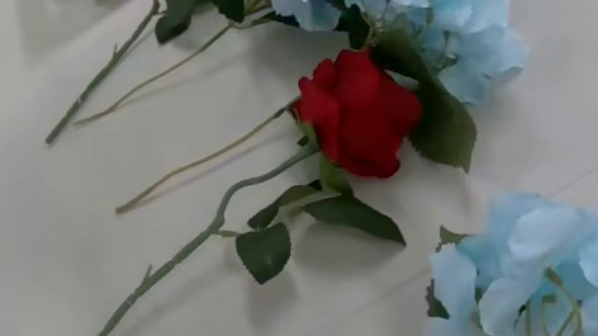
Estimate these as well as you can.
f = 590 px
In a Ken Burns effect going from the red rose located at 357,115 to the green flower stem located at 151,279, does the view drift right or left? left
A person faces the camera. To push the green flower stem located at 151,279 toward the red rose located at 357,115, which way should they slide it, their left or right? left
